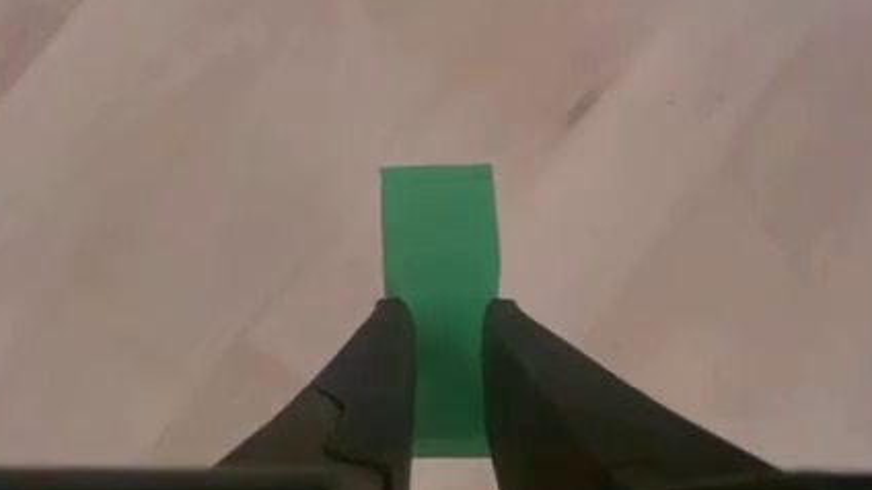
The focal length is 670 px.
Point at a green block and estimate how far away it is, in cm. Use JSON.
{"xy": [437, 213], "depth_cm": 11.3}
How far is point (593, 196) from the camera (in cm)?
22.2
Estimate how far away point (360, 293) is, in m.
0.207
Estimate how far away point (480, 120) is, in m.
0.213
